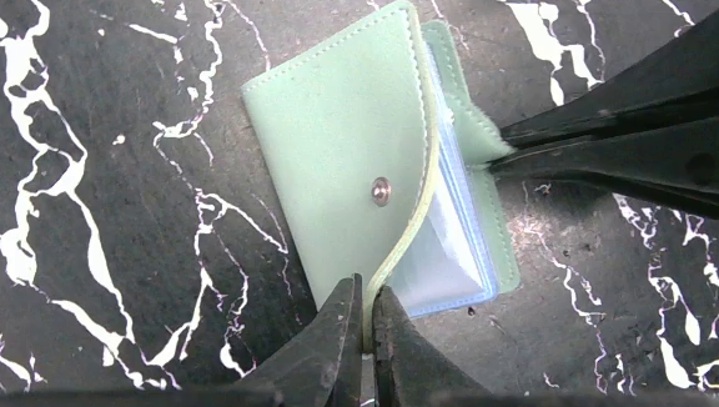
Of pixel (377,285) and pixel (14,191), the camera is closer to pixel (377,285).
The 3D distance between pixel (267,331) and pixel (114,54) comes to 119mm.
The estimated distance from pixel (234,306) to pixel (377,285) is 91mm.
Pixel (267,331) lies at roughly 212mm from the camera.
The distance between the camera and pixel (674,366) comes out to 230mm.
The estimated distance from pixel (674,366) to pixel (14,191) is 280mm.
The z-distance from the camera to pixel (205,41) is 207mm.
The z-distance from the camera to pixel (234,306) is 211mm.
